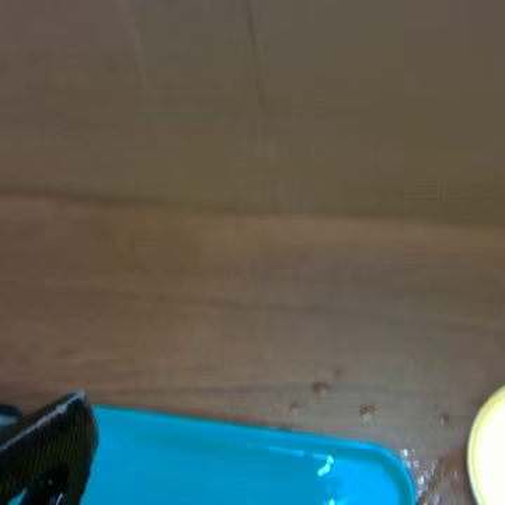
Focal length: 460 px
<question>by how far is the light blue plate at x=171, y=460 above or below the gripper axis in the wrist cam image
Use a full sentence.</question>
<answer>To line the gripper up with the light blue plate at x=171, y=460 in its own frame, it must move 0.328 m down.</answer>
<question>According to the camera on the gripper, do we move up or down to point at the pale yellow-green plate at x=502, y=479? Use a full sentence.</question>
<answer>For the jaws to point directly at the pale yellow-green plate at x=502, y=479, the camera frame direction is down.</answer>
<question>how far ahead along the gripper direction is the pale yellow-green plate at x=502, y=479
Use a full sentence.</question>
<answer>To be level with the pale yellow-green plate at x=502, y=479, the gripper must still advance 0.239 m.</answer>
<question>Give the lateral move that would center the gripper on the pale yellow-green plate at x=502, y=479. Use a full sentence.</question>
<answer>The off-center distance of the pale yellow-green plate at x=502, y=479 from the gripper centerline is 0.187 m to the right.</answer>
